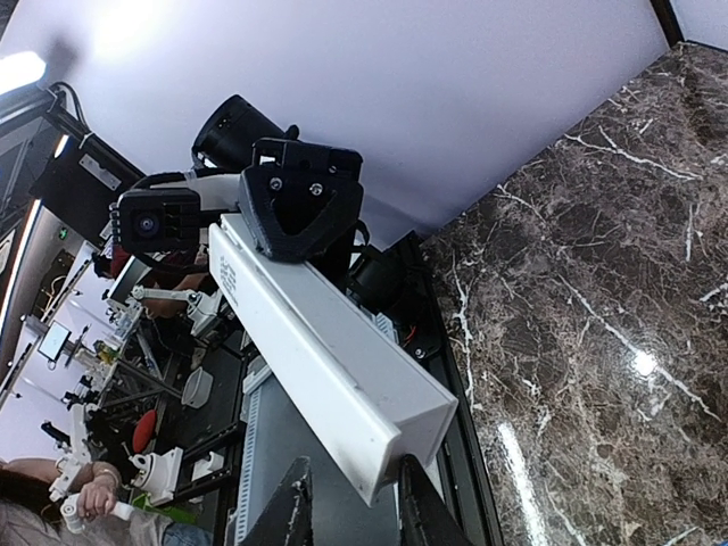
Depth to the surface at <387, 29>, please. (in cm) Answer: Approximately 54.2 centimeters.
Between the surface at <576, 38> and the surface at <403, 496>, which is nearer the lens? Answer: The surface at <403, 496>.
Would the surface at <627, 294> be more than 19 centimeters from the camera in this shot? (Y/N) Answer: Y.
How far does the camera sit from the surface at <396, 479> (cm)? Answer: Approximately 8.8 centimeters.
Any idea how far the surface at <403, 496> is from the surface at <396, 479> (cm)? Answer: Approximately 0.7 centimeters.
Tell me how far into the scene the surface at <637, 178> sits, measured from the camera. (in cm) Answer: Approximately 43.7 centimeters.
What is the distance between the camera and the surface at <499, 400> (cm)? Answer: Approximately 42.4 centimeters.
